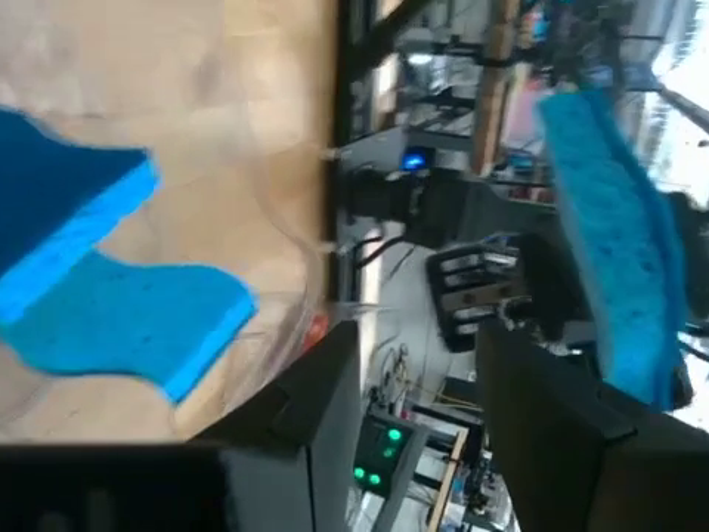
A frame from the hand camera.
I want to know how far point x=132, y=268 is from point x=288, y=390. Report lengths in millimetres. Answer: 208 millimetres
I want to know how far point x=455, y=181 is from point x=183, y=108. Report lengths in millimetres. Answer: 281 millimetres
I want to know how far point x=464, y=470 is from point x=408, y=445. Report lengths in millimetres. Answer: 539 millimetres
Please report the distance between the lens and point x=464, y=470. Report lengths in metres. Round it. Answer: 3.52 metres
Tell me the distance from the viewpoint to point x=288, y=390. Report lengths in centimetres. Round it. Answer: 7 centimetres
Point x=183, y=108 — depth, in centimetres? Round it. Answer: 31 centimetres
